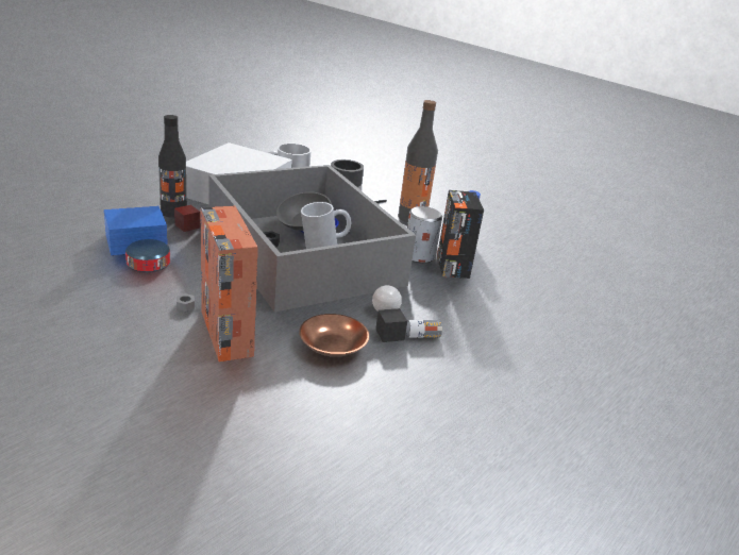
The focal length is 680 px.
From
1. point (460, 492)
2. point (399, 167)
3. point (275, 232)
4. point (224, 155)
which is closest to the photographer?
point (460, 492)

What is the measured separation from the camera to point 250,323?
1124mm

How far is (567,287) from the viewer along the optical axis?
1.50 meters

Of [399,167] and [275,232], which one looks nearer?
[275,232]

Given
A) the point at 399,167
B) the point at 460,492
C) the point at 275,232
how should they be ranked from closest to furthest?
1. the point at 460,492
2. the point at 275,232
3. the point at 399,167

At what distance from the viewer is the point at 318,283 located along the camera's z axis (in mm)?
1305

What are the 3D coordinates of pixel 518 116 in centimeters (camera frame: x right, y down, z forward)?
(60.0, -64.9, 270.9)

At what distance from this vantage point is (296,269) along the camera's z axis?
4.143ft

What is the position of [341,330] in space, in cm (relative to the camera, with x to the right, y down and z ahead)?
(-5.1, 9.6, 124.5)

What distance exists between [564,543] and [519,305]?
598mm

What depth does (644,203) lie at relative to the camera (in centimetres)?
200.9

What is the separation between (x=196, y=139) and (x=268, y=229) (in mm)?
634

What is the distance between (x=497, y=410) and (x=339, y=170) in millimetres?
937

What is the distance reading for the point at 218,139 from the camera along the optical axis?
2.08 metres

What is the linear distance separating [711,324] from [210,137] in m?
1.48

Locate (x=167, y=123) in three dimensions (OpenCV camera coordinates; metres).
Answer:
(-0.443, -0.337, 1.489)

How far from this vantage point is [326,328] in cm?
124.4

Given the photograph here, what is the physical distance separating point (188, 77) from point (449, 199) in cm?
161.3

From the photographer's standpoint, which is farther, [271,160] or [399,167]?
[399,167]

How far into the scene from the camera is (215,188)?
149.5 centimetres

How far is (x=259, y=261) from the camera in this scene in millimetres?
1313

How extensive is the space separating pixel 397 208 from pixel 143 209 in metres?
0.64
